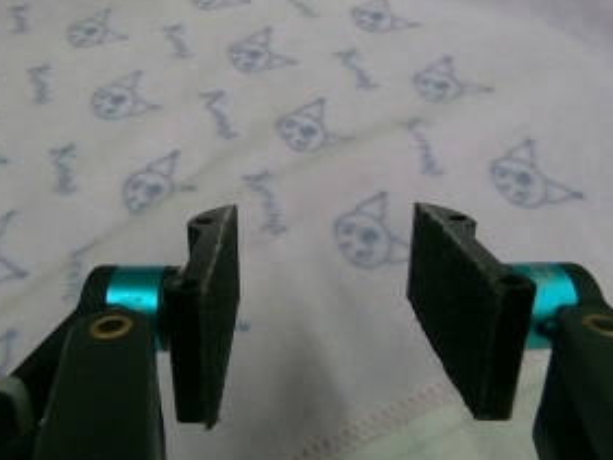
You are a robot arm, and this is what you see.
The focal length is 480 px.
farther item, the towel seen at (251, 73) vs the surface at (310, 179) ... The towel seen at (251, 73).
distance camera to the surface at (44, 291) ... 14.0 centimetres.
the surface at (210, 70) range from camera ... 19.6 centimetres.
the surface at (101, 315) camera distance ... 7.0 centimetres.
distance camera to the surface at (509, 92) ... 18.8 centimetres.
